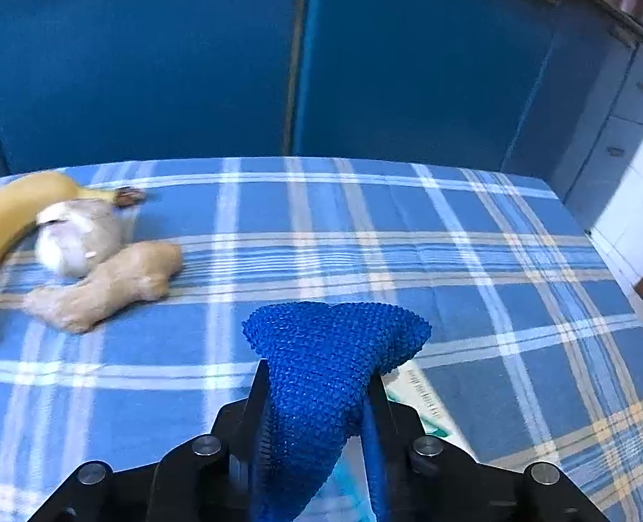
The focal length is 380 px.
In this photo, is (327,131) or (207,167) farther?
(327,131)

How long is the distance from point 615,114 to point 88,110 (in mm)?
1160

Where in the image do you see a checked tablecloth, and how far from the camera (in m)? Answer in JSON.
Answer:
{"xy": [455, 270], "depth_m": 0.230}

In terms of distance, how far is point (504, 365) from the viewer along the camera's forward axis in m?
0.19

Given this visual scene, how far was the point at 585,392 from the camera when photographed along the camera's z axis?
17.7cm

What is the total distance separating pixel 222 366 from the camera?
0.17 metres

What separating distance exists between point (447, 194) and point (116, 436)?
0.28 m

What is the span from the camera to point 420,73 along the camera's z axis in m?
0.50

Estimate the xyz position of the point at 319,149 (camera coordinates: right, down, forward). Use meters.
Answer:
(-0.002, -0.159, 0.537)

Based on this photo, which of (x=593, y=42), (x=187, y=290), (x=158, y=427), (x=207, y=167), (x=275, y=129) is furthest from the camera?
(x=593, y=42)

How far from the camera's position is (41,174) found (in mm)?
212

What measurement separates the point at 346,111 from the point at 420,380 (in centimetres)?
43.4

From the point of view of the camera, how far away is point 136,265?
0.586 ft

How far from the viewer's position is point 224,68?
39.7cm

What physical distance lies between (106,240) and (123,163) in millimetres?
120

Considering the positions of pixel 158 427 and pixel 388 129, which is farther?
pixel 388 129

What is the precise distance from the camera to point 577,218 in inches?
43.02

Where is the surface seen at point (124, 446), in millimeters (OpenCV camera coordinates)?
(-84, 79, 135)
